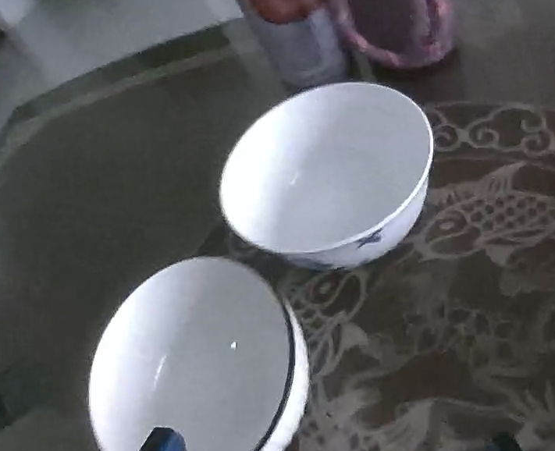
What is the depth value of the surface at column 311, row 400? 23.2 cm.
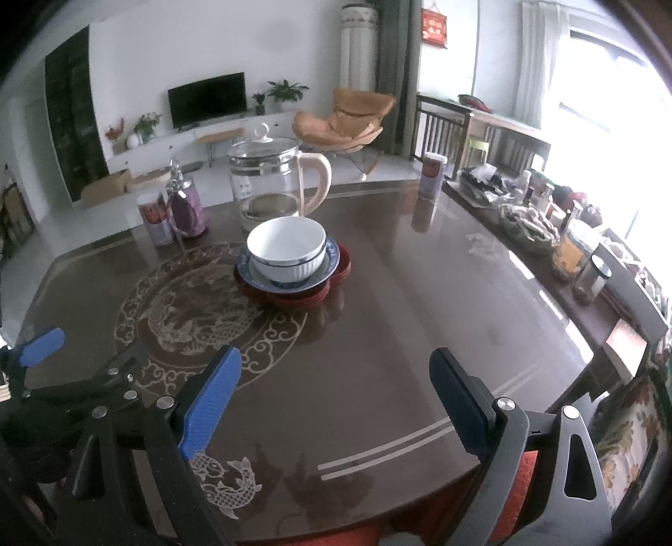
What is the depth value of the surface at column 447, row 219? 59.4 cm.
